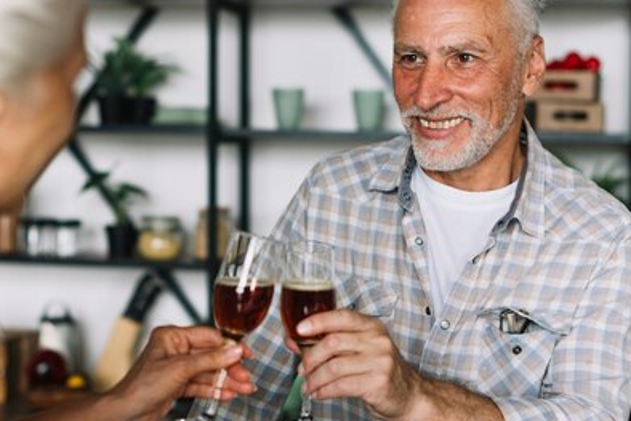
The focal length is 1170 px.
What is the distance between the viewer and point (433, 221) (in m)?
2.12

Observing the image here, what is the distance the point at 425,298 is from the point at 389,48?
6.77 ft

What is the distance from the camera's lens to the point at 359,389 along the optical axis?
1.53 meters

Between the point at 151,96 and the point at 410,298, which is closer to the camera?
the point at 410,298

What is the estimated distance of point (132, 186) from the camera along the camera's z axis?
398 cm

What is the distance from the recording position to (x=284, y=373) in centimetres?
203

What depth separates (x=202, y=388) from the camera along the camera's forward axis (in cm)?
165

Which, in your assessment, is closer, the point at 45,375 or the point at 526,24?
the point at 526,24

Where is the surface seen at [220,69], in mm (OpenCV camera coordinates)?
(-326, -481, 4013)

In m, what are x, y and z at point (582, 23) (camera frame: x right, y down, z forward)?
(0.86, -0.61, 3.87)

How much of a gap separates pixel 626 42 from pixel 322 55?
99 centimetres

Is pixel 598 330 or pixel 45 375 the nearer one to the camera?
pixel 598 330

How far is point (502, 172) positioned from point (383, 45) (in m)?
1.90

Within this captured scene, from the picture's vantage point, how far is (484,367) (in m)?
1.96

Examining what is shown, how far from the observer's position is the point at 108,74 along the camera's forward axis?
385cm

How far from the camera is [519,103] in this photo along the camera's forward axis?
214 cm

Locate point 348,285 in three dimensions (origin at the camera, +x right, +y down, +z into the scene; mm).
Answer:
(58, 133, 2078)

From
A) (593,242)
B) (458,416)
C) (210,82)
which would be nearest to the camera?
(458,416)

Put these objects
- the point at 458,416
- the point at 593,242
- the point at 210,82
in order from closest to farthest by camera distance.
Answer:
the point at 458,416, the point at 593,242, the point at 210,82

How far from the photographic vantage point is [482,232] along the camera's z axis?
2107mm

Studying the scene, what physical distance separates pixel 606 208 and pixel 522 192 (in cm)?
14

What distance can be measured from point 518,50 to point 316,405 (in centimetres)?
73

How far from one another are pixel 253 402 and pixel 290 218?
0.37 m
